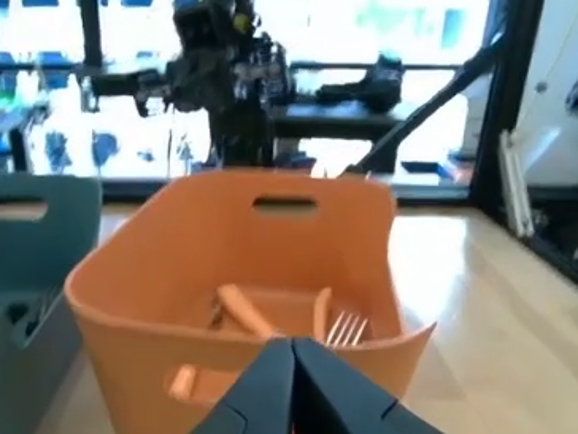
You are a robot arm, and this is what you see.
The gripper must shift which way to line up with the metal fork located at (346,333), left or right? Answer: right
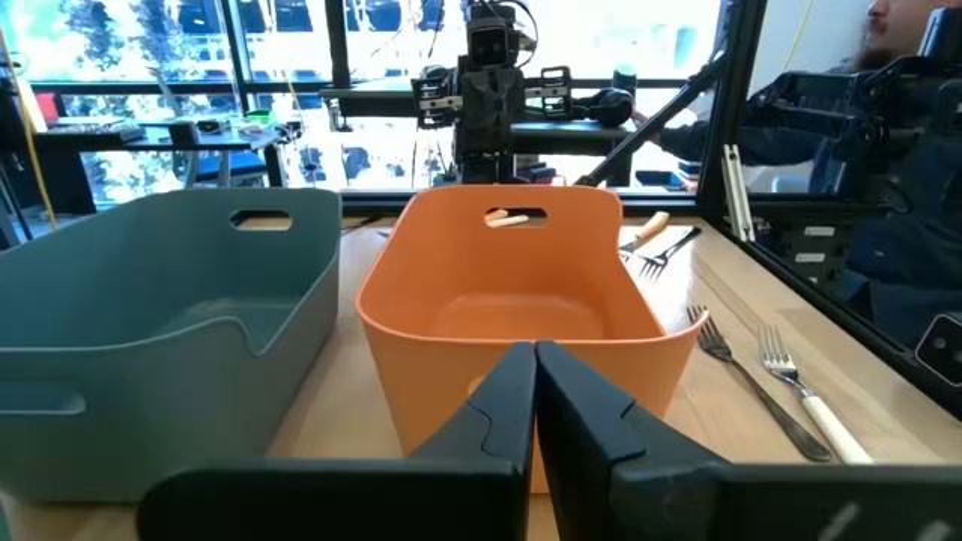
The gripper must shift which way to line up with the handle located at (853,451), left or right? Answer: right
